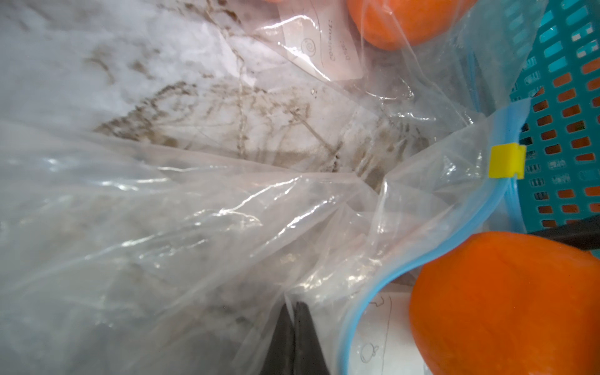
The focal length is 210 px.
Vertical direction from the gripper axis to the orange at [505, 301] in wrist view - up
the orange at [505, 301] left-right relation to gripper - right
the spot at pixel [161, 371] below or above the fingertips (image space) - below
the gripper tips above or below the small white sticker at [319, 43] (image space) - below
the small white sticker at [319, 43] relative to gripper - 0.01m to the right, then 0.11m up, then 0.09m forward
